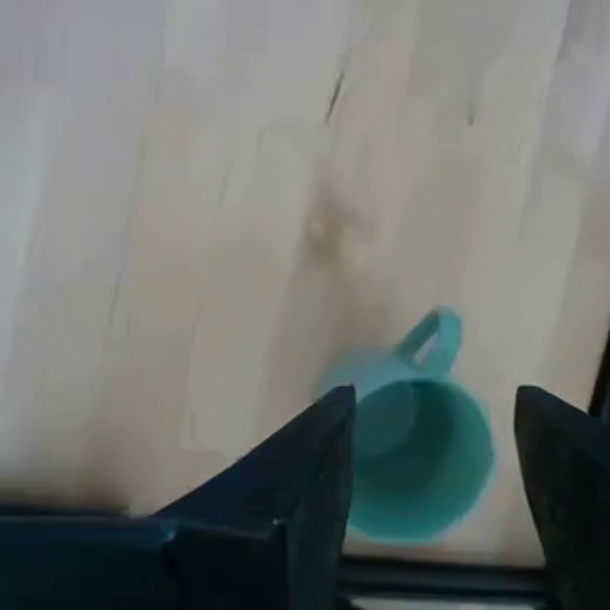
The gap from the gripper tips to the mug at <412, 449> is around 24.5 cm.
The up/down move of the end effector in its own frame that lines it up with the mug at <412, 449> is 14.4 cm down.
